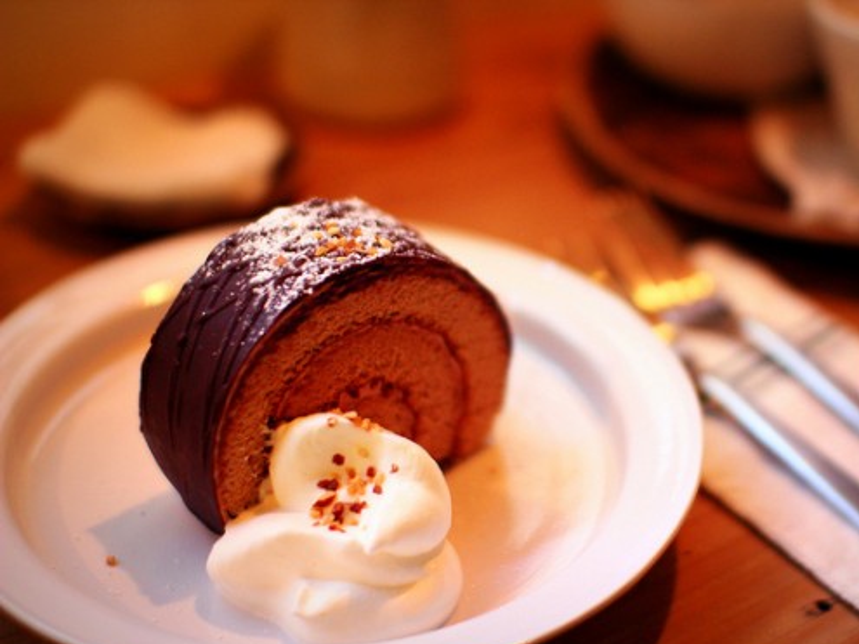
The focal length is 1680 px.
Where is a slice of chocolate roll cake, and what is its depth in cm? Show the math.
Position in the image: (318, 349)
Endpoints: (141, 401), (491, 297)
Span in the image = √((491 - 141)² + (401 - 297)²) = 365 px
True span ≈ 9.3 cm
Distance = focal length × true span / span in the image = 1680 × 9.3 / 365 = 42.8 cm
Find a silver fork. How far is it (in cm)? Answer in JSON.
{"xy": [818, 469], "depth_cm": 46.8}
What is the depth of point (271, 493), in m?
0.427
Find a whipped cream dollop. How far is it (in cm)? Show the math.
Position in the image: (344, 537)
Endpoints: (209, 573), (450, 507)
Span in the image = √((450 - 209)² + (573 - 507)²) = 250 px
True span ≈ 6.1 cm
Distance = focal length × true span / span in the image = 1680 × 6.1 / 250 = 41.0 cm
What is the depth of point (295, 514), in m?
0.416
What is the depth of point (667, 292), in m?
0.548
